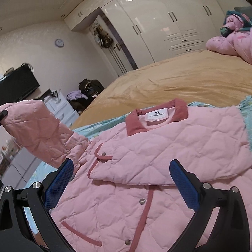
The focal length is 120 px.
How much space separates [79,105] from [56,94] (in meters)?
0.404

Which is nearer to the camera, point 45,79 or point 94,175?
point 94,175

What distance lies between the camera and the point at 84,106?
171.5 centimetres

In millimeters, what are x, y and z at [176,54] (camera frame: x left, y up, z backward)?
(-1043, 1455, -1936)

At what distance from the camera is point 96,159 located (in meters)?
0.373

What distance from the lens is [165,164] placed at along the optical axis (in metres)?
0.221

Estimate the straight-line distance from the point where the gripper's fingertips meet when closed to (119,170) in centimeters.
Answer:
15.8

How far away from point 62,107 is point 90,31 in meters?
2.620

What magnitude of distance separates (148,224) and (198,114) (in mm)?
338

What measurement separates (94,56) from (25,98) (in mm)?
2189

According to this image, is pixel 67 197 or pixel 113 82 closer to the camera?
pixel 67 197

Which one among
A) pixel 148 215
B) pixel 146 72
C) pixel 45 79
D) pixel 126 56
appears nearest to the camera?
pixel 148 215

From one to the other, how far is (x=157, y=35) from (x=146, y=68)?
1.226 meters

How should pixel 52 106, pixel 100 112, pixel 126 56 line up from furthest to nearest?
pixel 126 56
pixel 52 106
pixel 100 112

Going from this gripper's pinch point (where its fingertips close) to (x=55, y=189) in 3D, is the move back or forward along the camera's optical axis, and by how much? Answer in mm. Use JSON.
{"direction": "back", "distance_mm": 60}

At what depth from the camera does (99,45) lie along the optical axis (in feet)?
8.937

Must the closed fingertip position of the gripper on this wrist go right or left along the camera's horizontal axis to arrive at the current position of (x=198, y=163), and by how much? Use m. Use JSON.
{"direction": "right", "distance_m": 0.145}

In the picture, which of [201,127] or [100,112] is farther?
[100,112]

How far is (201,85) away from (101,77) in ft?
9.309

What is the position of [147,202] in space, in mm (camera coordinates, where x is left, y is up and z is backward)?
(-48, -163, -212)

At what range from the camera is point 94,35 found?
8.097 feet

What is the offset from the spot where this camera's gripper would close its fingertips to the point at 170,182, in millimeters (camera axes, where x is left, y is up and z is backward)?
(-92, -71, -73)

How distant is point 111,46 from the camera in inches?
98.34

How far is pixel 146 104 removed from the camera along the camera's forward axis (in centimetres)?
58.3

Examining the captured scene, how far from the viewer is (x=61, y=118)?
4.939 feet

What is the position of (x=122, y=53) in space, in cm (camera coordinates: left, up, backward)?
(7.8, 175.6, -249.5)

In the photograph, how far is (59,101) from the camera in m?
1.505
